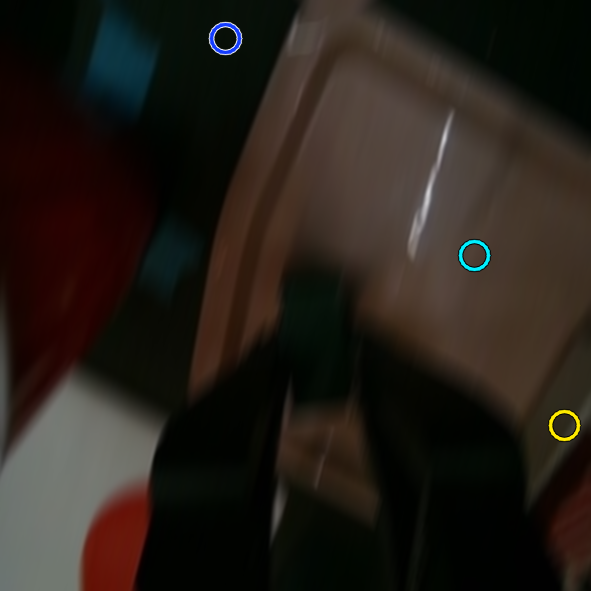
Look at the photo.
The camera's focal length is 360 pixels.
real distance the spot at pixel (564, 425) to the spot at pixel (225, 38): 18.1 cm
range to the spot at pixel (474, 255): 15.3 cm
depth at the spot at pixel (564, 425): 14.8 cm
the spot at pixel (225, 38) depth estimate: 14.1 cm
